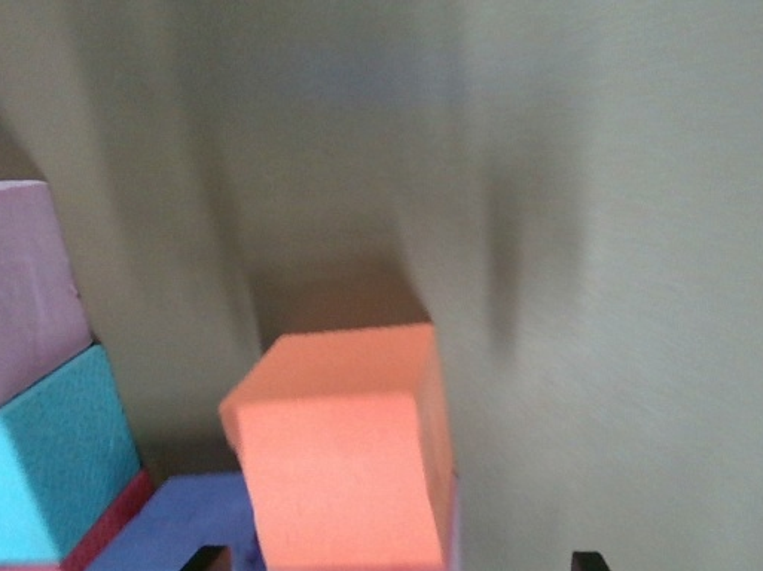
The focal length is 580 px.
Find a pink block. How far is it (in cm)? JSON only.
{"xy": [23, 320], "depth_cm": 19.1}
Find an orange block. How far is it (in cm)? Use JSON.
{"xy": [336, 423], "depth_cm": 16.4}
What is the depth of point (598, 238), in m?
0.20
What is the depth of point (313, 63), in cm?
18.0
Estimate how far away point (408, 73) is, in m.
0.18
